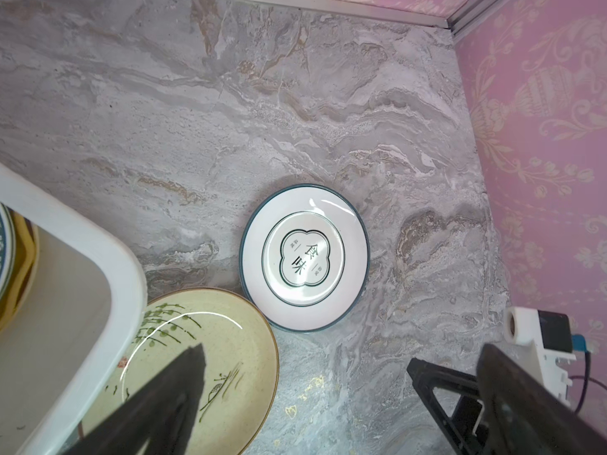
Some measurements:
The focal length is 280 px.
[request] If the image centre were the origin and the x-axis pointed left, would the white plastic bin at (19, 398)'s x value be positive or negative?
[reply] positive
[request] Turned upside down by a half turn, would the image show the white plastic bin at (19, 398) in its left half?
[reply] no
